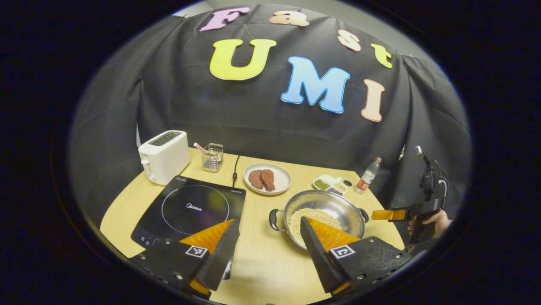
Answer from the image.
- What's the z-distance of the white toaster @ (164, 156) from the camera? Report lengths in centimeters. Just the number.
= 38.0
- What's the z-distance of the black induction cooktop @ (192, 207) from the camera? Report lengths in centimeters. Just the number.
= 32.2
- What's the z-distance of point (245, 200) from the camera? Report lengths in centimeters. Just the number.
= 46.9
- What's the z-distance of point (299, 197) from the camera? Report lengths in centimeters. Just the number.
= 44.1
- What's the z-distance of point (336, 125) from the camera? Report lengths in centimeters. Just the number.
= 74.3
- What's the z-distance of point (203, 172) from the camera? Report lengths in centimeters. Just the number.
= 56.5
